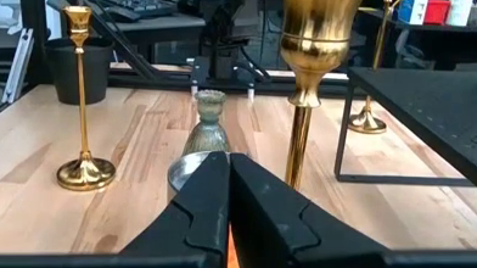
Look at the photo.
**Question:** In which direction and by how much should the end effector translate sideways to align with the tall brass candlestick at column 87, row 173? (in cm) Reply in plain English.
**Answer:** 13.8 cm left to line up with the tall brass candlestick at column 87, row 173.

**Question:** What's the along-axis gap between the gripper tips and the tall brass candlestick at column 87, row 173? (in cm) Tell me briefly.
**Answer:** Close to 29.7 cm.

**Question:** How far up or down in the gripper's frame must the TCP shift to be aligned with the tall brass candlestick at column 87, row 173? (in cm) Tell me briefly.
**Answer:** Move the gripper 18.2 cm down.

